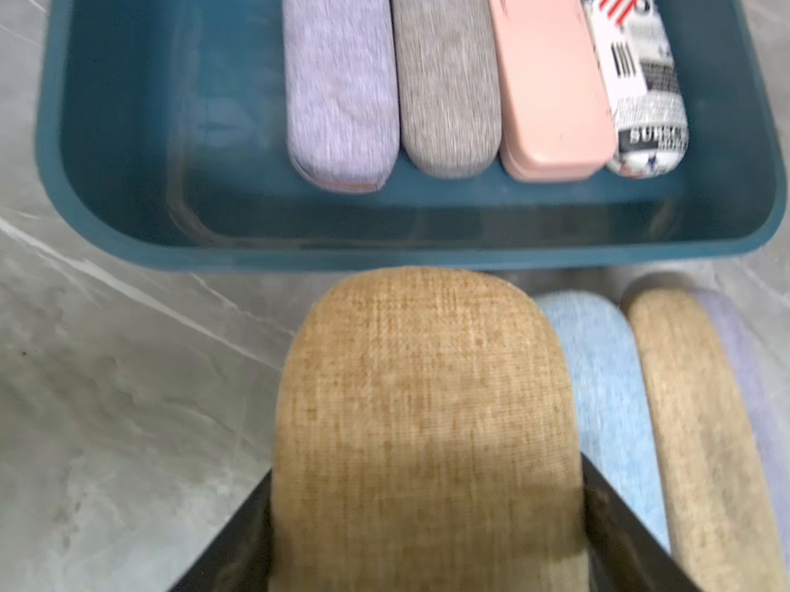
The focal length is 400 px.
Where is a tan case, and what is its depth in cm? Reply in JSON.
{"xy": [425, 403], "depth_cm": 7.4}
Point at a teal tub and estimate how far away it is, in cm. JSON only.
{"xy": [160, 100], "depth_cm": 21.6}
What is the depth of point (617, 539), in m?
0.069
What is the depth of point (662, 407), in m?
0.176
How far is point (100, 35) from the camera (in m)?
0.173
